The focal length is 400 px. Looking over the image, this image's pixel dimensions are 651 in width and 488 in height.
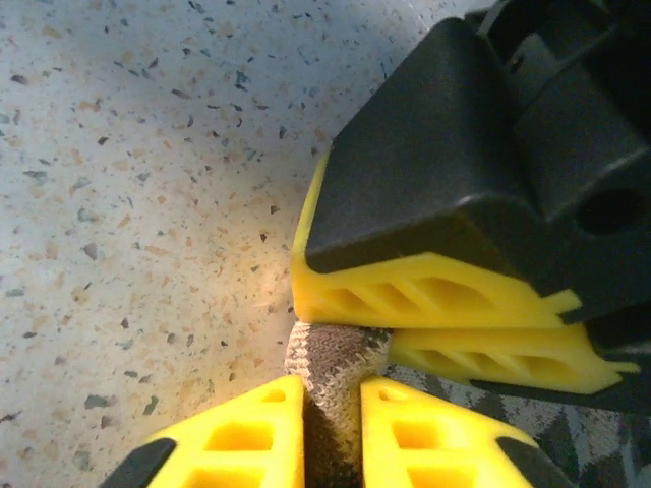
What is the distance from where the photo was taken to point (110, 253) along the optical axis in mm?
88

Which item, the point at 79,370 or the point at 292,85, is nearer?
the point at 79,370

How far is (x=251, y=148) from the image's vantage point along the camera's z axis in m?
0.108

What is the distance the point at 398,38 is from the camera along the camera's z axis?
0.143 m

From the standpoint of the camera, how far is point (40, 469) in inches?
3.03

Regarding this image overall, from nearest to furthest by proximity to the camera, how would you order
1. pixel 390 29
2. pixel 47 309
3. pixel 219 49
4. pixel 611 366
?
1. pixel 611 366
2. pixel 47 309
3. pixel 219 49
4. pixel 390 29

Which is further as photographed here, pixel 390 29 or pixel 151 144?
pixel 390 29

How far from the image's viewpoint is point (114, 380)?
8.5 centimetres

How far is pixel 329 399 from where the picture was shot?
0.082 meters

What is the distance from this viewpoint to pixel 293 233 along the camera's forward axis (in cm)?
11.1

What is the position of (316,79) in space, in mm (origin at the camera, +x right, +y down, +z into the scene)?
(-3, -52, 122)

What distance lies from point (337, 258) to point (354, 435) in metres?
0.044

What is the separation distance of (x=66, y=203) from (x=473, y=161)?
8.3cm

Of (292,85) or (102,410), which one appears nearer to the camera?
(102,410)

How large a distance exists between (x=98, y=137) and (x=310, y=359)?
69 mm

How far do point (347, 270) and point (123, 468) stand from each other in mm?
43

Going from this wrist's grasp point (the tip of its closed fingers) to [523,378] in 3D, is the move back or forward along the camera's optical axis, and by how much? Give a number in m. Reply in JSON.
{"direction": "back", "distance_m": 0.021}

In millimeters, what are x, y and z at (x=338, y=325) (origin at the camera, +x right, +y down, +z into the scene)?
(2, 17, 89)

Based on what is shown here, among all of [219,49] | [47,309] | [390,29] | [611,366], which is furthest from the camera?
[390,29]

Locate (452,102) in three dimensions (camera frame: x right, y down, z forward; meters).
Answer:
(0.017, -0.019, 0.053)

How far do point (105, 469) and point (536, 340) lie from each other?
0.287 feet

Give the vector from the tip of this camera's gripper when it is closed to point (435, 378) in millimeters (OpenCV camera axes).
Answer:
(33, 7, 33)

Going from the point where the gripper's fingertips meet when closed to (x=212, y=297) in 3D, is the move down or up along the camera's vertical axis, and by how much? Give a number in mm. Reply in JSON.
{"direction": "up", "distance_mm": 22}

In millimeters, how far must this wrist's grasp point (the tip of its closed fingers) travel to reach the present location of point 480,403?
68

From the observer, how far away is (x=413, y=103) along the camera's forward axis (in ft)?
0.204

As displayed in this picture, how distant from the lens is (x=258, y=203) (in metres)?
0.107
